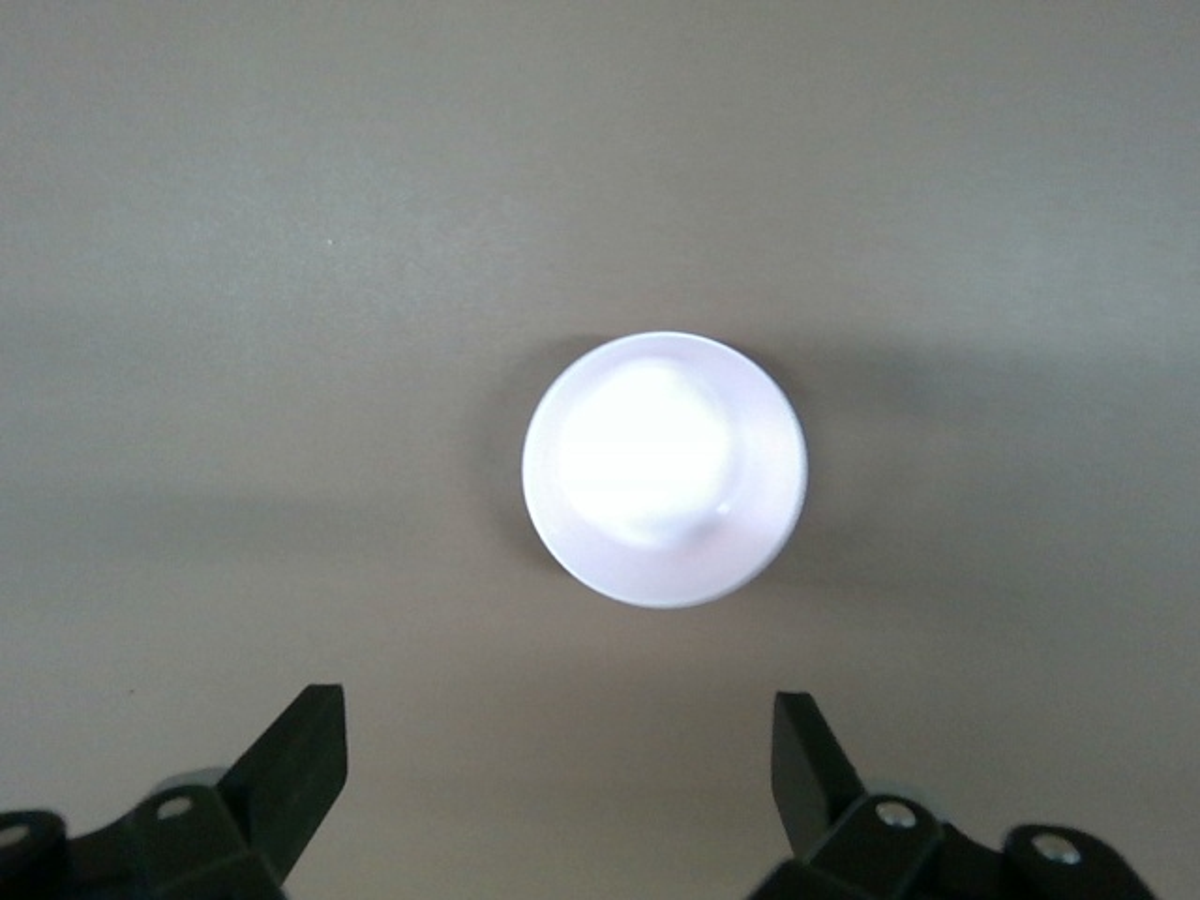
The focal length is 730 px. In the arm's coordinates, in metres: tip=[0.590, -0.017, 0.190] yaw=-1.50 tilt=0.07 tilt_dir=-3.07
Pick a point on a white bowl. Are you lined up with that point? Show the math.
White bowl: pixel (664, 467)
Going straight down, the gripper lands at: (583, 531)
Error right in the picture ≈ 0.039 m
Error up in the picture ≈ 0.027 m
Picture right, in the arm's axes = (cos(yaw), sin(yaw)) = (cos(-1.50), sin(-1.50)) = (0.071, -0.997)
Picture up, in the arm's axes = (-sin(yaw), cos(yaw)) = (0.997, 0.071)
Move = error right · picture right + error up · picture up = 0.039 · (0.071, -0.997) + 0.027 · (0.997, 0.071) = (0.030, -0.037) m
Target = tip + move = (0.590, -0.017) + (0.030, -0.037) = (0.620, -0.054) m
Length of the move = √(0.030² + (-0.037)²) = 0.048 m
Lined up (within 0.02 m)? 0.048 ≥ 0.02, so no
